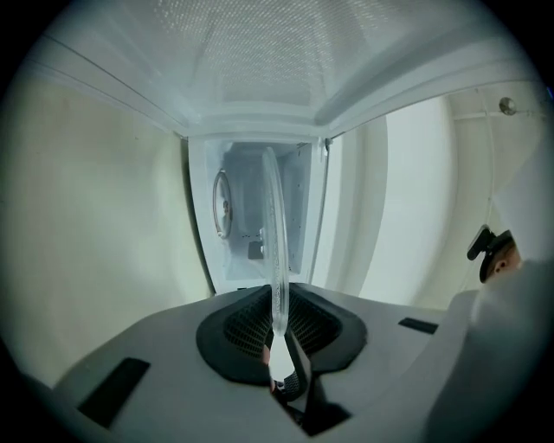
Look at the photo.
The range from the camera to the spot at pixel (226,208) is 34cm.
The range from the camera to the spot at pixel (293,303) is 9cm.
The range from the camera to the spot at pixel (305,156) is 22cm.
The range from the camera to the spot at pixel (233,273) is 28cm.
